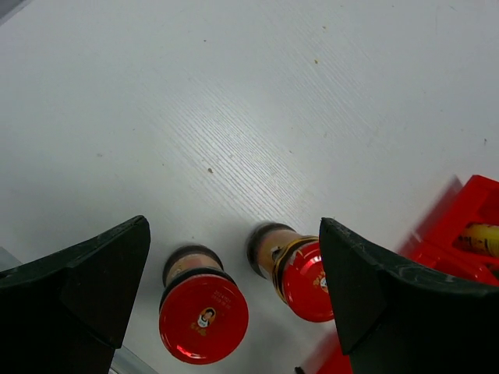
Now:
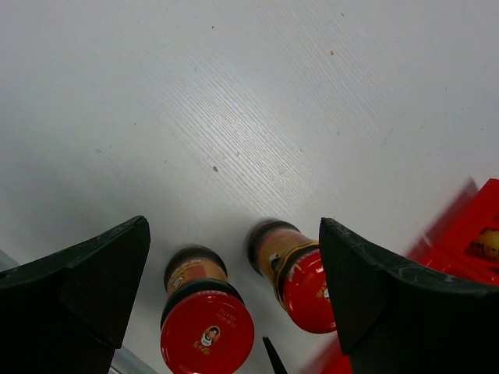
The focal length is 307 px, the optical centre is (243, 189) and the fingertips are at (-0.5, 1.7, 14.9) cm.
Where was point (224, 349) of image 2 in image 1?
[220, 330]
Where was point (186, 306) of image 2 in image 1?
[182, 289]
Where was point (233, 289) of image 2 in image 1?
[228, 276]
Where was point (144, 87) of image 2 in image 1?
[142, 95]
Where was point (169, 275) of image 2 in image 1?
[168, 270]
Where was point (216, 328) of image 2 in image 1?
[211, 309]
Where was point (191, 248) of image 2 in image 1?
[188, 245]
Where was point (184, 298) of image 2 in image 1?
[180, 283]
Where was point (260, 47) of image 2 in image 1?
[248, 58]
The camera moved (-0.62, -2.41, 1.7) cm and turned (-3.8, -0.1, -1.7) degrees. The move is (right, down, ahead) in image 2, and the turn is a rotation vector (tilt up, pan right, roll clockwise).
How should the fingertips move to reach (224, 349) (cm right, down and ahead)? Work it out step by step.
Same point in image 1: (220, 330)
Lens distortion: small
With the camera's turn undone = (220, 330) rotated by (3.8, 0.1, 1.7) degrees = (217, 305)
Disparity in y = 305 − 349 = -44 px
Pixels from centre = 305 − 189 = 116 px
Depth = (focal length × move down − pixels from centre × move ahead) / disparity = (307 × (-2.41) − 116 × 1.7) / (-44) = (-739.87 − 197.2) / (-44) = -937.07 / (-44) = 21.3 cm
Right of the camera = (x − centre x) × depth / focal length = (224 − 243) × 21.3 / 307 = -1.3 cm
Down from the camera = (y − centre y) × depth / focal length = (349 − 189) × 21.3 / 307 = 11.1 cm
From the fingertips = (right, down, depth) − fingertips = (-1.3, 11.1, 21.3) − (-0.5, 1.7, 14.9) = (-0.8, 9.4, 6.4) cm
Between the fingers? no
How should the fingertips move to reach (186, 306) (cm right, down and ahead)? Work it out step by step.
Same point in image 1: (182, 289)
Lens distortion: small
With the camera's turn undone = (182, 289) rotated by (3.8, 0.1, 1.7) degrees = (181, 265)
Disparity in y = 265 − 306 = -41 px
Pixels from centre = 265 − 189 = 76 px
Depth = (focal length × move down − pixels from centre × move ahead) / disparity = (307 × (-2.41) − 76 × 1.7) / (-41) = (-739.87 − 129.2) / (-41) = -869.07 / (-41) = 21.2 cm
Right of the camera = (x − centre x) × depth / focal length = (186 − 243) × 21.2 / 307 = -3.9 cm
Down from the camera = (y − centre y) × depth / focal length = (306 − 189) × 21.2 / 307 = 8.1 cm
From the fingertips = (right, down, depth) − fingertips = (-3.9, 8.1, 21.2) − (-0.5, 1.7, 14.9) = (-3.4, 6.4, 6.3) cm
Between the fingers? no
